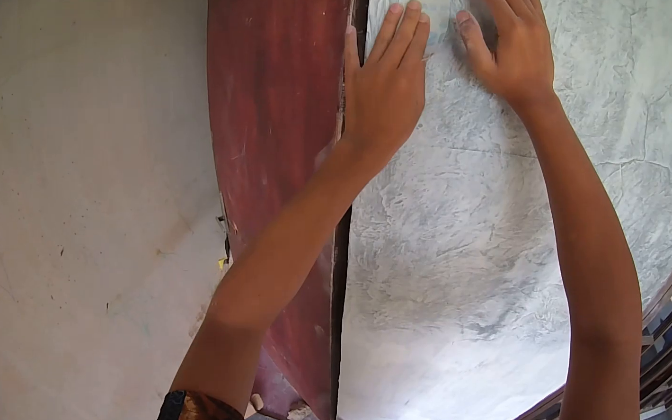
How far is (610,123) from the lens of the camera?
0.723ft

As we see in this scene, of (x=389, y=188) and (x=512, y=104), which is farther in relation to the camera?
(x=389, y=188)

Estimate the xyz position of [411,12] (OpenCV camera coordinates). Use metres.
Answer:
(0.070, -0.200, 0.236)

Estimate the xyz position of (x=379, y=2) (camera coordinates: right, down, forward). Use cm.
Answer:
(3.9, -22.0, 24.7)

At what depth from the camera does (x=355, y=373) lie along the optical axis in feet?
2.20

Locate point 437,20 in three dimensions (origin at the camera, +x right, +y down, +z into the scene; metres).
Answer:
(0.098, -0.196, 0.239)

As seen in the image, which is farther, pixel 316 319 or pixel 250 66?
pixel 316 319

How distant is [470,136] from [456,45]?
0.10 meters

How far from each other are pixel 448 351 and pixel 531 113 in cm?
49.4

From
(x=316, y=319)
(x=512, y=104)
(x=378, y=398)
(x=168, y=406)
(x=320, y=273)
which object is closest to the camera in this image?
(x=168, y=406)

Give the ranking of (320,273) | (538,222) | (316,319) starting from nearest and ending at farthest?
(538,222) < (320,273) < (316,319)

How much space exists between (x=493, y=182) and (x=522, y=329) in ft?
1.09

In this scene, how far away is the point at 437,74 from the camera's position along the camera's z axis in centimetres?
27.3

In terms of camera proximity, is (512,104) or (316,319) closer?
(512,104)

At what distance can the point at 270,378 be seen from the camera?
57.42 inches

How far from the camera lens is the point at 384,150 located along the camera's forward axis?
0.918 feet

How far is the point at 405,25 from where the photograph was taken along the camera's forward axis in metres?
0.24

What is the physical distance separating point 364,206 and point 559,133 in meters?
0.26

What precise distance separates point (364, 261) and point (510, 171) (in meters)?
0.25

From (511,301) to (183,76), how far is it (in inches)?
57.18

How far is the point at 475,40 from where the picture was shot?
0.667 feet

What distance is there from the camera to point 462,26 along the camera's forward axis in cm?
20.5

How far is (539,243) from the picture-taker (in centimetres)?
34.0
